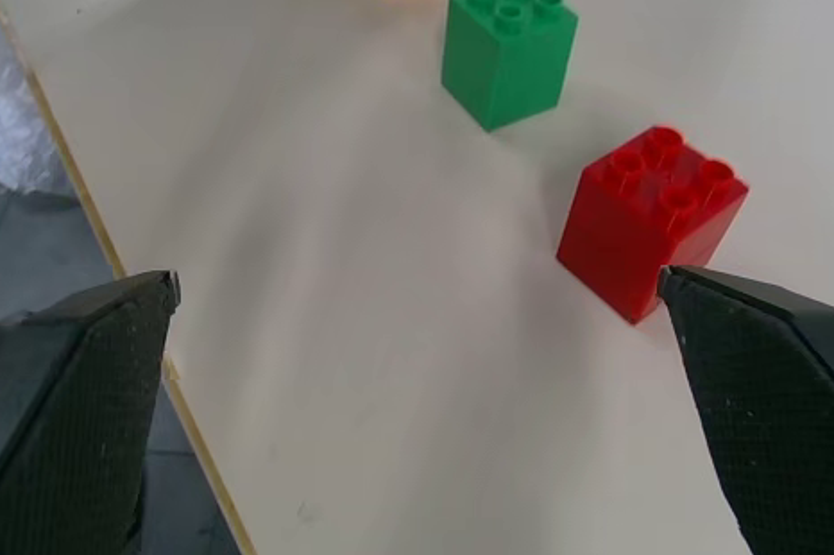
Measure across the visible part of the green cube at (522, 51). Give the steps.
Actual size ~ 4.0 cm
Edges: (447, 43), (568, 56)
Size in the image = sqrt((568 - 447)**2 + (56 - 43)**2) = 122 px
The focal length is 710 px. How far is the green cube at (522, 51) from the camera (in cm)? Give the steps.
Distance from the camera = focal length * actual size / size in the image = 710 * 4.0 / 122 = 23.3 cm
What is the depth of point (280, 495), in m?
0.16
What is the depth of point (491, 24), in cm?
22.4
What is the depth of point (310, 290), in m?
0.20
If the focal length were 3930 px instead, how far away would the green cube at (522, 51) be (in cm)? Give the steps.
Distance from the camera = focal length * actual size / size in the image = 3930 * 4.0 / 122 = 128.9 cm
